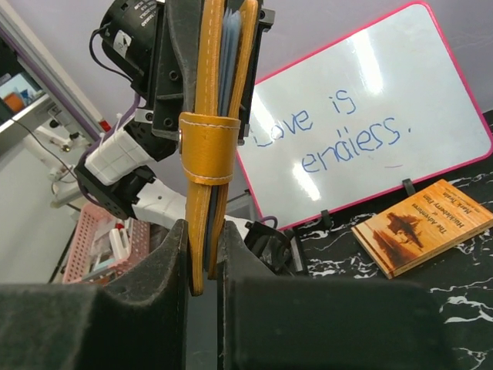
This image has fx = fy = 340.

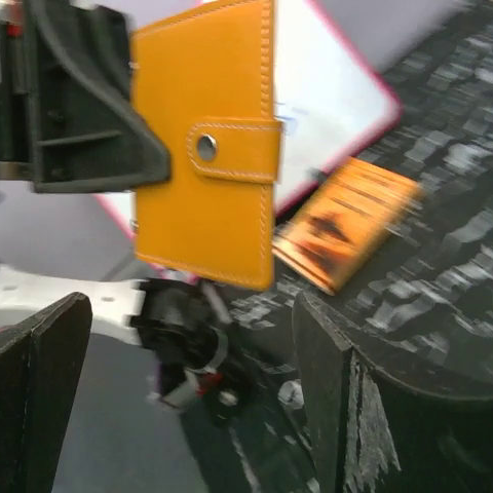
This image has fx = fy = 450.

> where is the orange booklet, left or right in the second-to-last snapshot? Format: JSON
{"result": "right"}
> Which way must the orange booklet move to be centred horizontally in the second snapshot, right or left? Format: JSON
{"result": "left"}
